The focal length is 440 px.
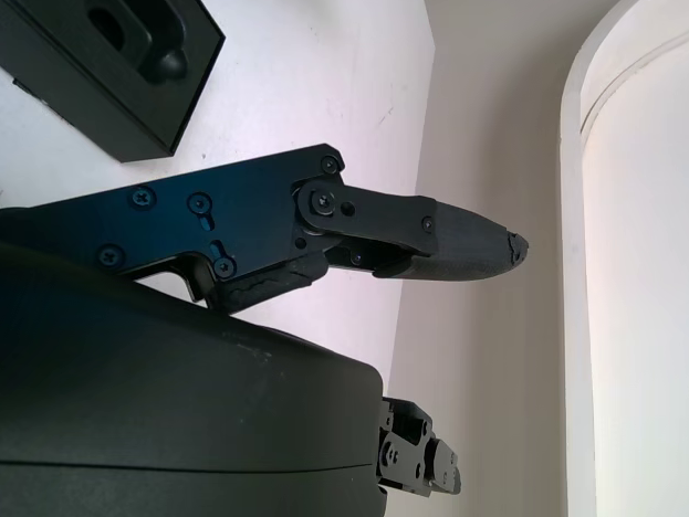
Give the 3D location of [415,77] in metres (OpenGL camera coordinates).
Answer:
(0.139, 0.354, -0.847)

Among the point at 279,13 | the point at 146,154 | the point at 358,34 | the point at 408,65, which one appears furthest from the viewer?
the point at 408,65

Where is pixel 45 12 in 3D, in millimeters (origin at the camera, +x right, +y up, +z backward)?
(-110, 91, -161)

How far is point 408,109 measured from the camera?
807 millimetres

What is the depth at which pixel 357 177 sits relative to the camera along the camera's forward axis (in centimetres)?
57.8

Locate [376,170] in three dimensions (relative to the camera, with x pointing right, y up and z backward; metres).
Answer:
(0.048, 0.130, -0.644)

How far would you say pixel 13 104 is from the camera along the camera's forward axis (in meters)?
0.187

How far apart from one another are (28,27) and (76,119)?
1.87 inches

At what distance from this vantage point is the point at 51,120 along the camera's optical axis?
0.661ft

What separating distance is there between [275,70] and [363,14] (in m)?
0.263

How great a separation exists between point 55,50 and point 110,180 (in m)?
0.078

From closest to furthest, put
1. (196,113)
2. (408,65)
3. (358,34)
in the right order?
(196,113) → (358,34) → (408,65)

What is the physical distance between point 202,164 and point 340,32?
0.988ft

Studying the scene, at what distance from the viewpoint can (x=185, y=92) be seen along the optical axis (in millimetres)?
226

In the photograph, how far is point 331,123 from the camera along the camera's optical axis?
49.1 cm

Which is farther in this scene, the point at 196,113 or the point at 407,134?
the point at 407,134

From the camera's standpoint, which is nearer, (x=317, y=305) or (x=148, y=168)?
(x=148, y=168)

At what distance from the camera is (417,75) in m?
0.866

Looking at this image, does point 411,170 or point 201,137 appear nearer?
point 201,137

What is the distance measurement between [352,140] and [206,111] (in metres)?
0.281

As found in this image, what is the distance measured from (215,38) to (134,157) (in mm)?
85

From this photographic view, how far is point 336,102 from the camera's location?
50.6cm

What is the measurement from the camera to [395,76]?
0.723 meters
